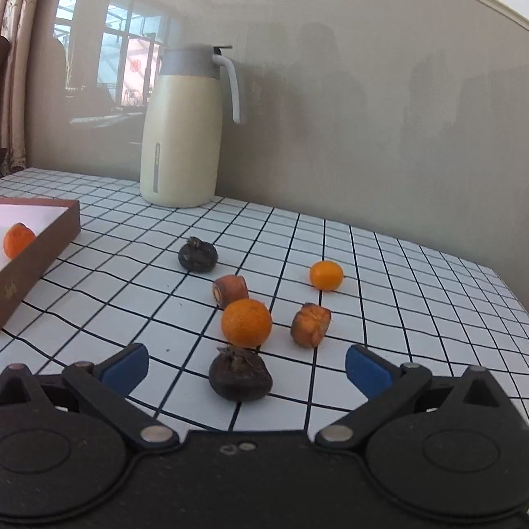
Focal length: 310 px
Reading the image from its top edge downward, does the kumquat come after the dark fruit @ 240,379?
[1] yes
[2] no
2
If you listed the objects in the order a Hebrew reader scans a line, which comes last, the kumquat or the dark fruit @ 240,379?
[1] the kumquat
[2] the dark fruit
2
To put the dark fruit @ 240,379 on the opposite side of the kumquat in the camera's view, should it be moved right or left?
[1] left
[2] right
2
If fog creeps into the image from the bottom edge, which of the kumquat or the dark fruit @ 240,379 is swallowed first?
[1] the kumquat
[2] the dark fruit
2
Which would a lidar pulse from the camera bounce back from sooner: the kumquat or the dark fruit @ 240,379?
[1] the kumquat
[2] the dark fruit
2
